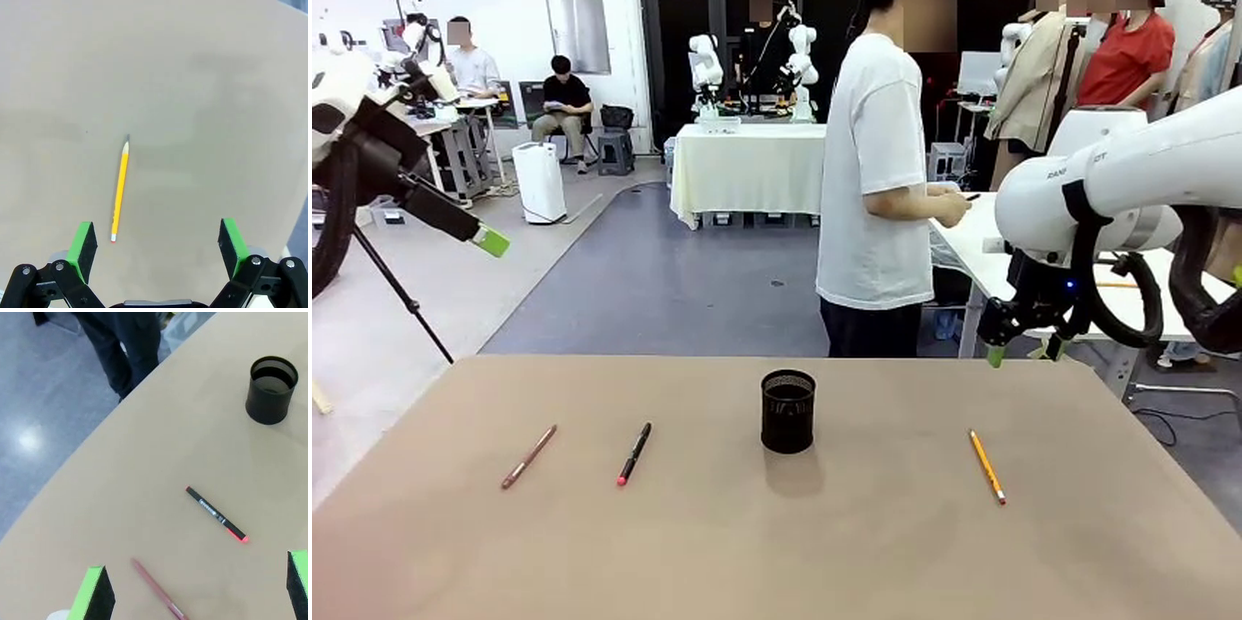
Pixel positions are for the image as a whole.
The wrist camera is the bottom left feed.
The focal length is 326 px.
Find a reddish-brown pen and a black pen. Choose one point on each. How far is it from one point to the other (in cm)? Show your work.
Reddish-brown pen: at (162, 592), depth ≈ 49.0 cm
Black pen: at (217, 514), depth ≈ 52.9 cm
Gap across the image ≈ 14.9 cm
Depth gap = 52.9 - 49.0 = 3.9 cm
Straight-line distance = √(gap across the image² + depth gap²) = √(14.9² + 3.9²) = 15.4 cm
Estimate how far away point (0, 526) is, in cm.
153.9
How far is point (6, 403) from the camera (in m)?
1.842
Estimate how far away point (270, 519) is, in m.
0.529
